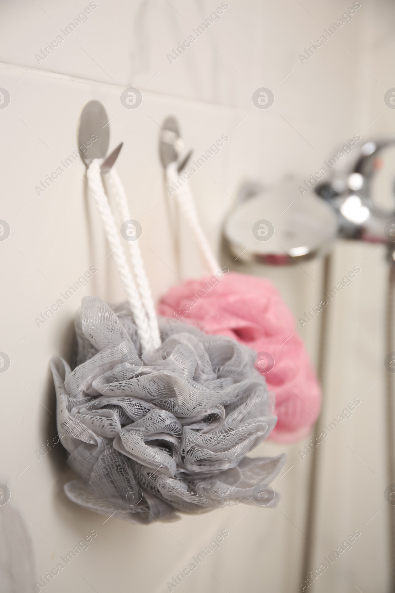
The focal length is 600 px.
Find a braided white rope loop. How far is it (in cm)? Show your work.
Position in the image: (118, 252)
Edge pixels: (92, 162), (148, 349)
Span in pixels = √((148 - 92)² + (349 - 162)²) = 195 px
Physical span ≈ 9.6 cm
Depth = focal length × physical span / span in pixels = 600 × 9.6 / 195 = 29.5 cm
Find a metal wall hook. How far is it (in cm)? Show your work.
Position in the image: (98, 130)
Edge pixels: (89, 101), (103, 172)
Span in pixels = √((103 - 89)² + (172 - 101)²) = 72 px
Physical span ≈ 3.6 cm
Depth = focal length × physical span / span in pixels = 600 × 3.6 / 72 = 30.0 cm
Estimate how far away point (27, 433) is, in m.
0.27
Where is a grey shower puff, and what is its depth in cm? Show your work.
Position in the image: (161, 419)
Edge pixels: (52, 359), (276, 497)
Span in pixels = √((276 - 52)² + (497 - 359)²) = 263 px
Physical span ≈ 11.9 cm
Depth = focal length × physical span / span in pixels = 600 × 11.9 / 263 = 27.1 cm
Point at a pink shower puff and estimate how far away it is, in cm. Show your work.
Position in the image: (258, 333)
Edge pixels: (202, 279), (317, 417)
Span in pixels = √((317 - 202)² + (417 - 279)²) = 180 px
Physical span ≈ 10.5 cm
Depth = focal length × physical span / span in pixels = 600 × 10.5 / 180 = 35.0 cm
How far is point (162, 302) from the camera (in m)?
0.36
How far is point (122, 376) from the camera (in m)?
0.27
